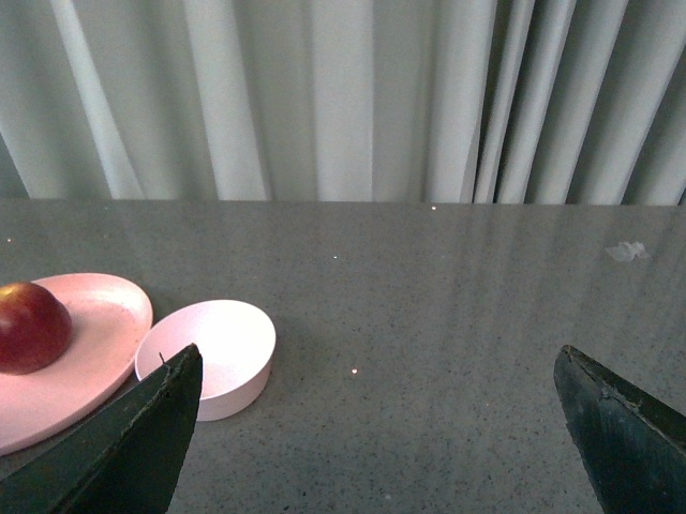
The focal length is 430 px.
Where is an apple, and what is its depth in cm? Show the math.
Position in the image: (34, 318)
Opposite edges: (36, 284), (36, 369)
Span in the image = 369 - 284 = 85 px
True span ≈ 8.0 cm
Distance from the camera = focal length × true span / span in the image = 430 × 8.0 / 85 = 40.5 cm
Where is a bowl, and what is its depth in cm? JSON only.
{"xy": [232, 332], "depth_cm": 42.5}
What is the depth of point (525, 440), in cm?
34.3
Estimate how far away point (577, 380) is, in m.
0.092
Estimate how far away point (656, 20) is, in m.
0.534
